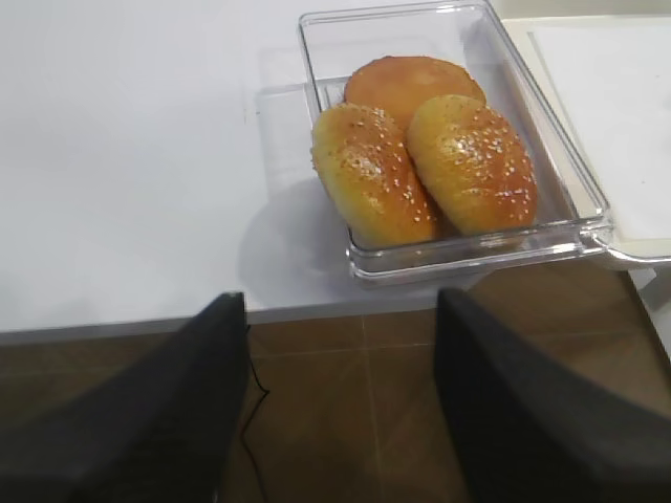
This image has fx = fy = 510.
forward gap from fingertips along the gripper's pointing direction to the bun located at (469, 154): 6 in.
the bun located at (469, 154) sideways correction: Right: 3 in.
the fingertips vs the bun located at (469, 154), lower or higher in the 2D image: Lower.
